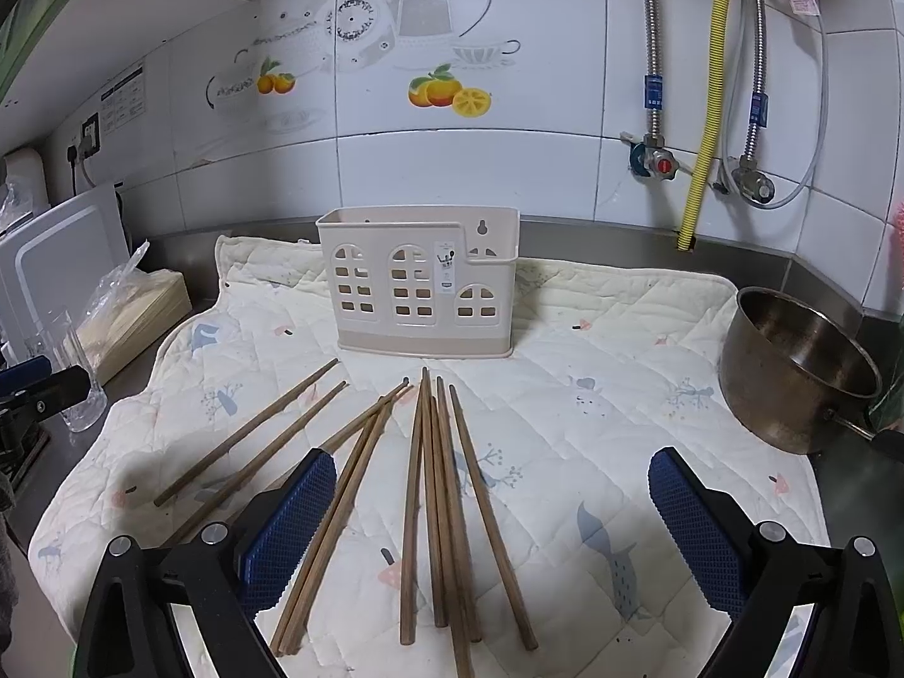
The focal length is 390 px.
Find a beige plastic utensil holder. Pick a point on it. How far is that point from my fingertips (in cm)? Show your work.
Where the fingertips would meet: at (491, 450), depth ≈ 12.9 cm
Beige plastic utensil holder: at (421, 280), depth ≈ 35.3 cm
Ahead = object depth - fingertip depth = 35.3 - 12.9 = 22.4 cm
Right of the fingertips ≈ -6.3 cm
Down from the fingertips ≈ -9.5 cm
Straight-line distance = √(ahead² + right² + down²) = √(22.4² + (-6.3)² + (-9.5)²) = 25.1 cm
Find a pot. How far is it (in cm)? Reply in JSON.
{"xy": [799, 382], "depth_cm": 23.9}
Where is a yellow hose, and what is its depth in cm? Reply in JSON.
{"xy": [684, 237], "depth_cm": 43.2}
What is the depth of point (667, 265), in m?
0.450
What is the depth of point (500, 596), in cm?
19.3
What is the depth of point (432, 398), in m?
0.340
